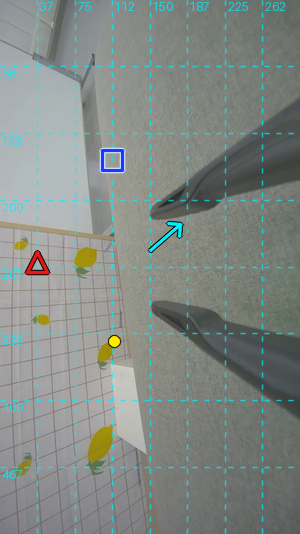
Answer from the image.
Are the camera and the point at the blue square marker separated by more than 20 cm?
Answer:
Yep
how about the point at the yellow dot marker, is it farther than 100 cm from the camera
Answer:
Nope
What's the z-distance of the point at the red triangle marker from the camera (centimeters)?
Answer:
The z-distance from the camera to the point at the red triangle marker is 63 cm.
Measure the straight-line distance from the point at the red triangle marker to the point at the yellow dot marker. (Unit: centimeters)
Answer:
Taking depth into account, the point at the red triangle marker and the point at the yellow dot marker are 37 cm apart.
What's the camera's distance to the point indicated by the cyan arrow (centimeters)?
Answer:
Measured from the camera, the point indicated by the cyan arrow is 17 cm away.
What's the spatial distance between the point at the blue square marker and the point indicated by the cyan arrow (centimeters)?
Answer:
Straight-line distance, the point at the blue square marker to the point indicated by the cyan arrow: 18 cm.
